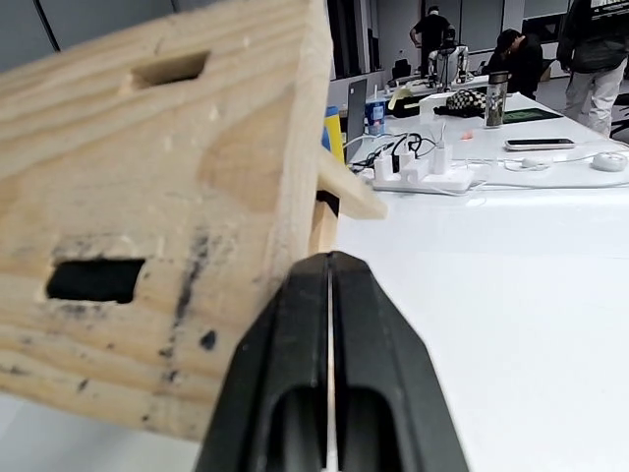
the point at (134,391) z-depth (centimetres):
8.9
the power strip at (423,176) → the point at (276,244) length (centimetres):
67.0
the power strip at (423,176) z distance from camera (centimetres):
68.7
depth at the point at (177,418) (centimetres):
8.4
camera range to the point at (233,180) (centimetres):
10.0
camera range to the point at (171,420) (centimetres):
8.4
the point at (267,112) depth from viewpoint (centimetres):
10.7
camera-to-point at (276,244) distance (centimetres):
9.0
